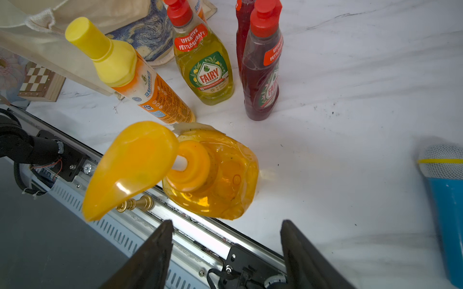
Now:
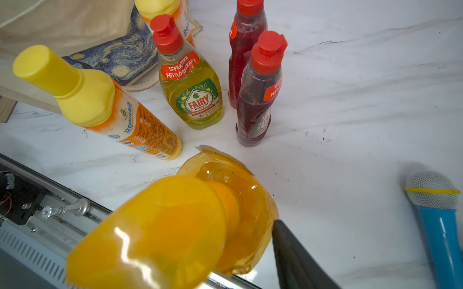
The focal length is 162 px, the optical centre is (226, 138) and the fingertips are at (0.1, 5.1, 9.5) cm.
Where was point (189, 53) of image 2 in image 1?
[198, 25]
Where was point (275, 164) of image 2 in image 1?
[281, 137]
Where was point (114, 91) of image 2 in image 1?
[136, 59]
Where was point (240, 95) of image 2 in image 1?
[243, 63]
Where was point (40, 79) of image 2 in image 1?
[83, 43]
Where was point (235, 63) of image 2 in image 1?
[242, 35]
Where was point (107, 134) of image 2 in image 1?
[131, 96]
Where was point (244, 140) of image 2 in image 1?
[251, 111]
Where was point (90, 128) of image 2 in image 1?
[118, 89]
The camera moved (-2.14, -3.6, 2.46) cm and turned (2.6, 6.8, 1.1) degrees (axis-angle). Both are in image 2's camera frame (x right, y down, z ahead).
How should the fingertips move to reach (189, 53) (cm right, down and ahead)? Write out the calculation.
In image 1: (198, 25)
Lens distortion: small, but non-square pixels can throw off triangulation
Depth by eye: about 19.4 cm
Right of the camera: about -4.4 cm
Down from the camera: about -9.6 cm
From the fingertips = (right, down, depth) - fingertips = (-4.4, -9.6, 19.4) - (0.1, 5.1, 9.5) = (-4.5, -14.7, 9.9) cm
If I closed now, would that point be between the fingertips? no
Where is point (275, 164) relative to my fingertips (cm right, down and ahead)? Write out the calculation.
In image 1: (281, 137)
Lens distortion: small, but non-square pixels can throw off triangulation
Depth by eye: about 31.1 cm
Right of the camera: about 9.5 cm
Down from the camera: about 4.6 cm
From the fingertips = (right, down, depth) - fingertips = (9.5, 4.6, 31.1) - (0.1, 5.1, 9.5) = (9.4, -0.5, 21.6) cm
If I closed now, would that point be between the fingertips? no
